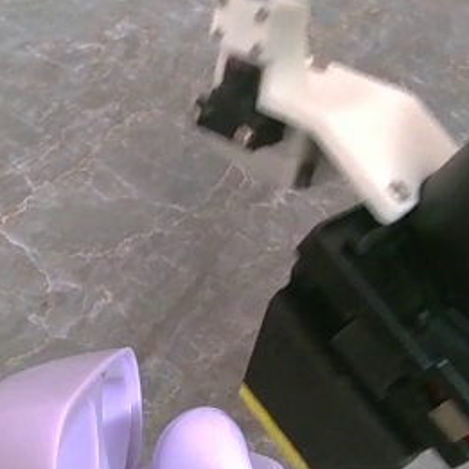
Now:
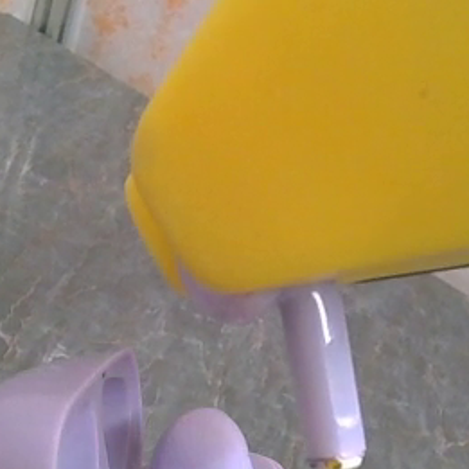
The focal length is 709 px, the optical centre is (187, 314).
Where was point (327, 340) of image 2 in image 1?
moved
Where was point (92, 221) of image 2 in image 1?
hidden
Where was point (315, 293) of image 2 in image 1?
moved
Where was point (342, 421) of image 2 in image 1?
moved
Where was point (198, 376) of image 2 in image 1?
hidden
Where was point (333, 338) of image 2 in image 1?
moved
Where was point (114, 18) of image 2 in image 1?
out of view
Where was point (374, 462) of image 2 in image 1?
out of view
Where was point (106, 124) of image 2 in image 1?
out of view
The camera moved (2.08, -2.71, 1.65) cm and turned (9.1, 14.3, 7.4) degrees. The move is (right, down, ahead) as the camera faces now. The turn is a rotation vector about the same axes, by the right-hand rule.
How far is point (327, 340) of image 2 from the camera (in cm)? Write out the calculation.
In image 1: it moved, so can't triangulate
Depth ~ 6.9 cm
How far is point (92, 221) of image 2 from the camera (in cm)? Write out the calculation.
In image 1: hidden, so can't triangulate
Depth ~ 48.7 cm
